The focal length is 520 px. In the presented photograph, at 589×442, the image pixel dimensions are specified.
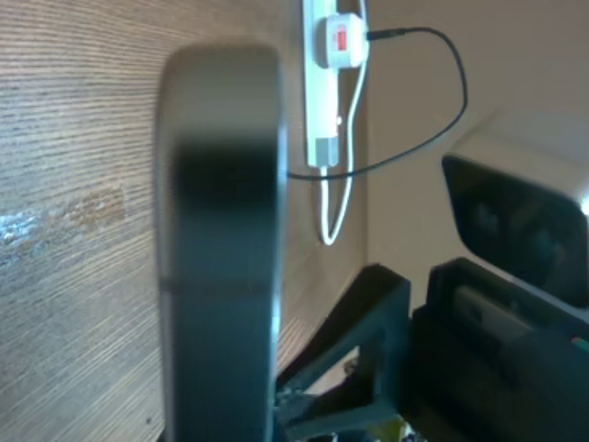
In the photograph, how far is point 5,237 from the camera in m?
0.171

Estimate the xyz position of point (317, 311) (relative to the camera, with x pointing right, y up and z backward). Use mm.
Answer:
(26, -108, -621)

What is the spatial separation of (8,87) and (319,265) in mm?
479

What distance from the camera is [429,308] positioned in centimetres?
20.5

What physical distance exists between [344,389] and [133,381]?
0.110 m

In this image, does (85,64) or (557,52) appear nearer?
(85,64)

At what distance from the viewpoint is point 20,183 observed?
178 millimetres

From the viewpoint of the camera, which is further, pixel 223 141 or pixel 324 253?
pixel 324 253

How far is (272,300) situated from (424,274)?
96.7cm

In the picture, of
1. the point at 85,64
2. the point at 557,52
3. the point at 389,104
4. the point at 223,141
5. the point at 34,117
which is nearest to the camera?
the point at 223,141

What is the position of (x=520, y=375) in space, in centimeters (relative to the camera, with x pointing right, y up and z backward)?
(6.8, -4.7, -16.5)

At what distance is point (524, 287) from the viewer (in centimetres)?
20.2

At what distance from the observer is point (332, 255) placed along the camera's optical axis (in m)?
0.691

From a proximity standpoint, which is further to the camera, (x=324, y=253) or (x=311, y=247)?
(x=324, y=253)

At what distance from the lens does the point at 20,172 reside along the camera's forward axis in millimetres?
177

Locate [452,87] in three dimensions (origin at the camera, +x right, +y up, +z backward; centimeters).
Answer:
(25.1, 21.5, -89.1)

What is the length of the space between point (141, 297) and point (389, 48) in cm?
76.3

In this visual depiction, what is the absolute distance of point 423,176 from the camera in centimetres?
94.2

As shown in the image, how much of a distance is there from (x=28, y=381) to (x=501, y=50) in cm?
85.9

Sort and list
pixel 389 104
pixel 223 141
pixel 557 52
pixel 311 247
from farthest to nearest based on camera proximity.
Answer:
pixel 389 104
pixel 557 52
pixel 311 247
pixel 223 141

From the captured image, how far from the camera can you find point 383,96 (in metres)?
0.929

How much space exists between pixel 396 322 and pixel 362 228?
0.748 m

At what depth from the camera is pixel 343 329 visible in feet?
0.590
